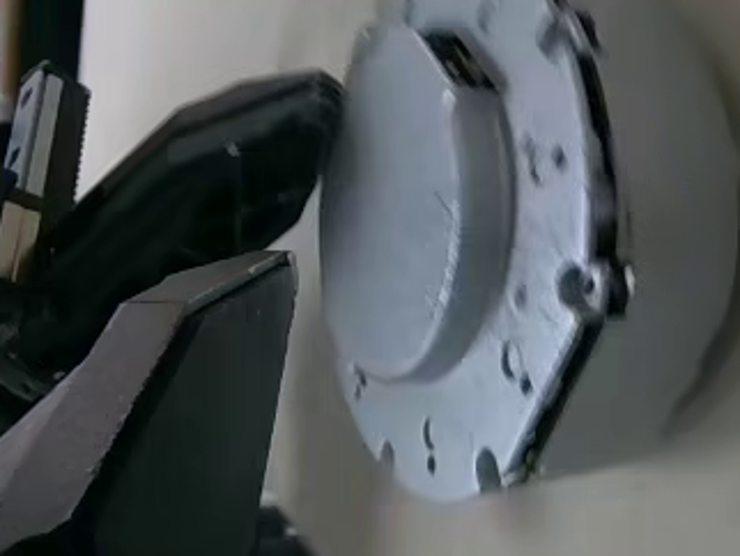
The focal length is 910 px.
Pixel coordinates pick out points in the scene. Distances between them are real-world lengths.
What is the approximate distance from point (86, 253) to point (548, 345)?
10.6 cm

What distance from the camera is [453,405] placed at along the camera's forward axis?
13.9cm

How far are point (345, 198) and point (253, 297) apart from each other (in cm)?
7.9

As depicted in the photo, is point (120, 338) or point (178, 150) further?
point (178, 150)

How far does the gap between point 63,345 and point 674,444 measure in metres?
0.12

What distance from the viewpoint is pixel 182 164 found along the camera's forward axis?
178 millimetres

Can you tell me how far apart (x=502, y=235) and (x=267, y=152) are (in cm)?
6.6

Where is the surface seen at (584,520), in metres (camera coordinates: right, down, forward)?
(0.039, 0.044, 0.167)

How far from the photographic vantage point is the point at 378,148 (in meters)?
0.15

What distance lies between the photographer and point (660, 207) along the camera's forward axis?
115mm

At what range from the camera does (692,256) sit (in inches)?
4.68

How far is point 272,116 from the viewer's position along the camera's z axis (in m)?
0.17

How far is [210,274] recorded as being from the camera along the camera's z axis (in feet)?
0.31

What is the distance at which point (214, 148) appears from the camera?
0.575 ft

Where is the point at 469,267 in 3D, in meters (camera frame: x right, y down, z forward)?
(0.014, -0.002, 0.128)

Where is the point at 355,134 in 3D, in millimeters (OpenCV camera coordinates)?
(-3, -26, 165)

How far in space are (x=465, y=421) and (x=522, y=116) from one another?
0.05 meters

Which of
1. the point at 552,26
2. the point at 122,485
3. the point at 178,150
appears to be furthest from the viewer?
the point at 178,150

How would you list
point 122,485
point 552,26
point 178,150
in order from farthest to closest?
point 178,150 > point 552,26 > point 122,485

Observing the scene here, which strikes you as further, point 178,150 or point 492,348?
point 178,150

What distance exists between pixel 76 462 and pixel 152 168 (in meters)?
0.12

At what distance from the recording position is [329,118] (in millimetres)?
174

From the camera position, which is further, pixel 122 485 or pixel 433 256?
pixel 433 256
